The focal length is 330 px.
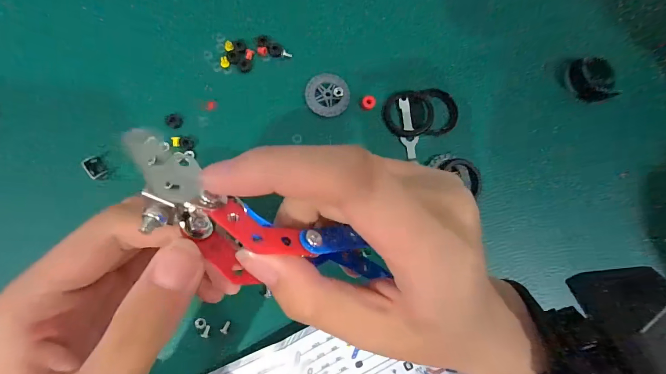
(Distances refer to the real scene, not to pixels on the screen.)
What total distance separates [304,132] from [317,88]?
36 millimetres

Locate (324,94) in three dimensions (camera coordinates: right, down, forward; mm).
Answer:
(-6, -71, 250)

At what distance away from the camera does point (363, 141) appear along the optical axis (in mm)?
252

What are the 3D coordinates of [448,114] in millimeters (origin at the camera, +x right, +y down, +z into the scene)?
(91, -57, 261)

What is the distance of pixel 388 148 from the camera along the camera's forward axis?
0.830 ft

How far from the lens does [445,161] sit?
0.830 ft

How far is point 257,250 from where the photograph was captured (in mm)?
95

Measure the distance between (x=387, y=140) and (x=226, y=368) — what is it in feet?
0.644

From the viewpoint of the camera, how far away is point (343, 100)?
25.0 centimetres

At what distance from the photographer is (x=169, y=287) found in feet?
0.316

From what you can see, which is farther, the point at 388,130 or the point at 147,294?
the point at 388,130

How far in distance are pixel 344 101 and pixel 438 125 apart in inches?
2.99

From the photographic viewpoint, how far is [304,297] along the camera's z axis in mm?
100

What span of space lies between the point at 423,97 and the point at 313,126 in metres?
0.091

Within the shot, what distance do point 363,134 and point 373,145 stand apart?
0.011m

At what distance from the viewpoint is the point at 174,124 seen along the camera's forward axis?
0.762 ft

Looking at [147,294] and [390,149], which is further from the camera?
[390,149]

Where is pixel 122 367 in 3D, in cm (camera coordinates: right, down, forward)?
(-5.9, 5.1, 8.9)

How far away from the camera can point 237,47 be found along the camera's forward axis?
0.247 meters

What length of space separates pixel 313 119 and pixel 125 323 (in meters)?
0.187
